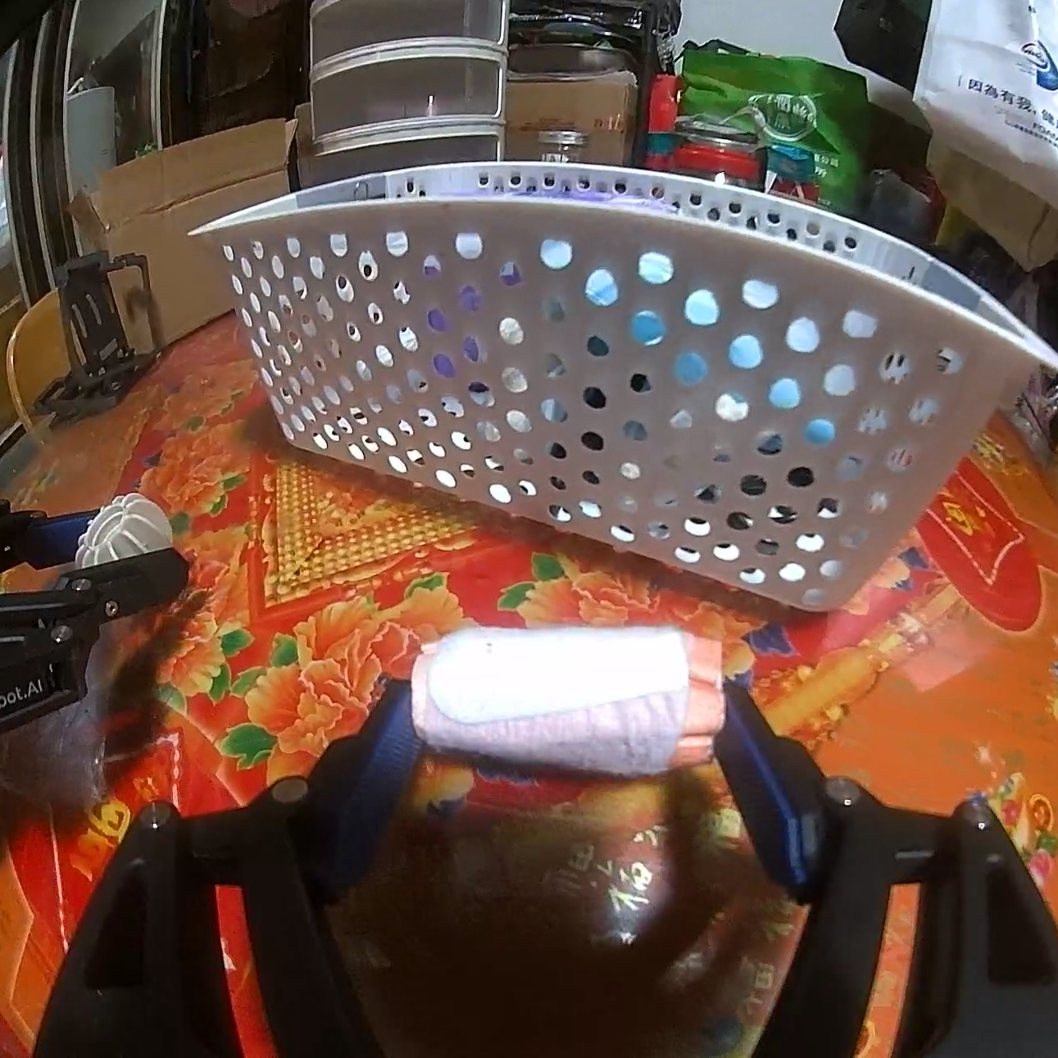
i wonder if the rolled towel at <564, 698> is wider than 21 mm Yes.
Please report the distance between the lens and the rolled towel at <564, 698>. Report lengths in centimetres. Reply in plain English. The rolled towel at <564, 698> has a depth from the camera of 10.7 cm.
